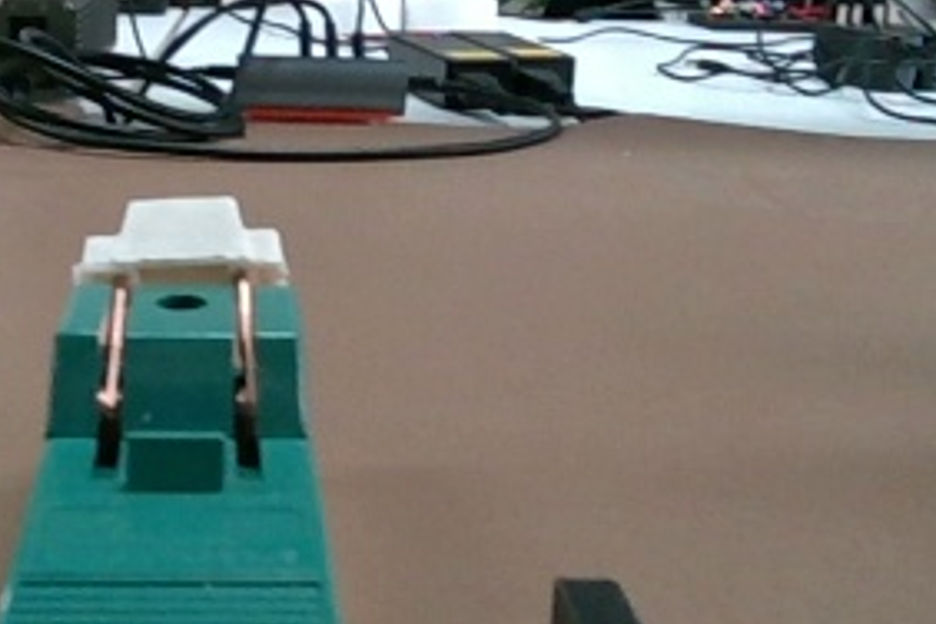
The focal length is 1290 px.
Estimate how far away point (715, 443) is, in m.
0.290
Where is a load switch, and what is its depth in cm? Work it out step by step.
Pixel: (164, 459)
Opposite edges: (14, 562), (326, 562)
Span in pixels = 326 - 14 = 312 px
Physical span ≈ 4.2 cm
Depth = focal length · physical span / span in pixels = 1290 · 4.2 / 312 = 17.4 cm
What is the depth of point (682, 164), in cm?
58.2
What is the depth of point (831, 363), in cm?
34.1
